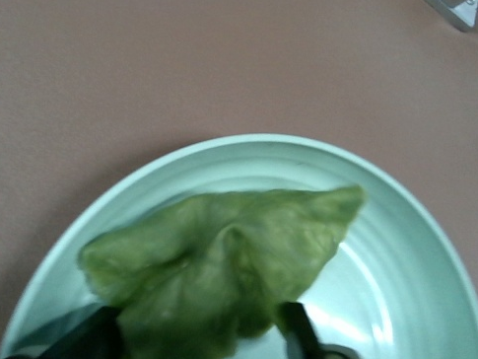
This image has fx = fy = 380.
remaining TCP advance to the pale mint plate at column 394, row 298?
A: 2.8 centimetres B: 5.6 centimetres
A
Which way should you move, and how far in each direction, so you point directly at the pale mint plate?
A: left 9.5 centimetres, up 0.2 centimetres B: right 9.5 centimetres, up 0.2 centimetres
B
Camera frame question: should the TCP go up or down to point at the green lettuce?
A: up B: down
A
